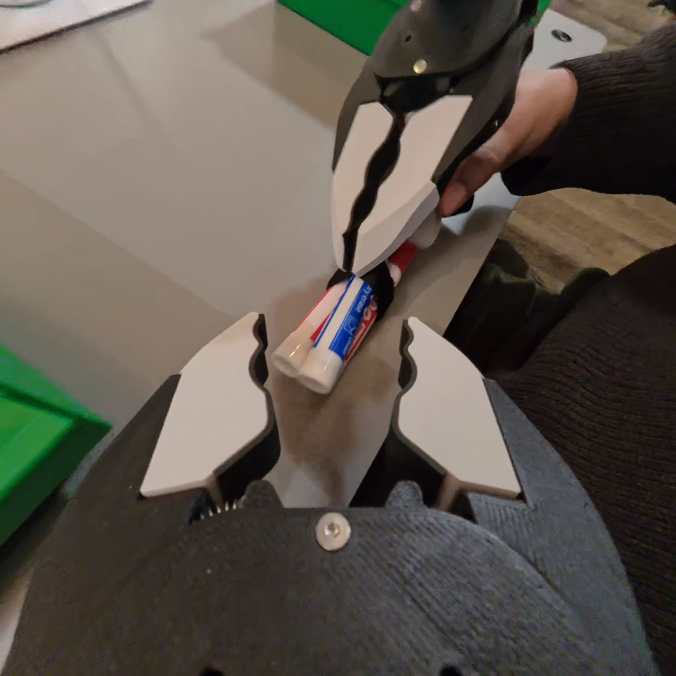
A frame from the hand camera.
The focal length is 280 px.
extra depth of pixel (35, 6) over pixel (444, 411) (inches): 8
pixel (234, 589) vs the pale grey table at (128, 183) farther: pale grey table at (128, 183)
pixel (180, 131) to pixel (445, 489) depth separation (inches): 7
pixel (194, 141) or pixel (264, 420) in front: pixel (264, 420)
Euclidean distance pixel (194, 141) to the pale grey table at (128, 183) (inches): 3
